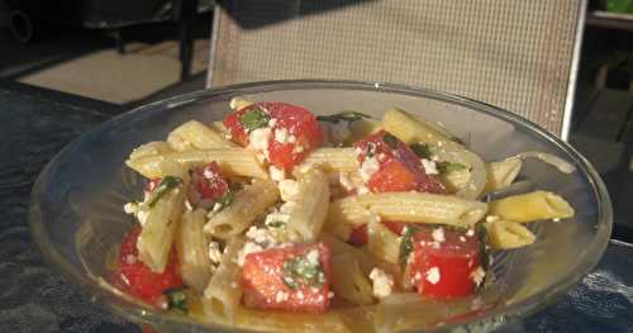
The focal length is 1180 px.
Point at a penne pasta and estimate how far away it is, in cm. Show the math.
Location: (412, 208)
Endpoints: (332, 205), (485, 210)
Span in the image = √((485 - 332)² + (210 - 205)²) = 153 px
Real span ≈ 4.8 cm
Depth = focal length · real span / span in the image = 1180 · 4.8 / 153 = 37.0 cm
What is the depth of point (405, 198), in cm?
37.2
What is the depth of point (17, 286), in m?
0.417
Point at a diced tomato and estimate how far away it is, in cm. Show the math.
Location: (286, 128)
Endpoints: (224, 118), (322, 142)
Span in the image = √((322 - 224)² + (142 - 118)²) = 101 px
Real span ≈ 3.3 cm
Depth = focal length · real span / span in the image = 1180 · 3.3 / 101 = 38.6 cm
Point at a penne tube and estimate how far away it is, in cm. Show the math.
Location: (200, 158)
Endpoints: (125, 162), (258, 162)
Span in the image = 258 - 125 = 133 px
Real span ≈ 4.4 cm
Depth = focal length · real span / span in the image = 1180 · 4.4 / 133 = 39.0 cm
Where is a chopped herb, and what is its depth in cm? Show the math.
Location: (342, 117)
Endpoints: (317, 118), (370, 117)
Span in the image = √((370 - 317)² + (118 - 117)²) = 53 px
Real span ≈ 1.9 cm
Depth = focal length · real span / span in the image = 1180 · 1.9 / 53 = 42.3 cm
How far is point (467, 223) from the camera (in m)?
0.364
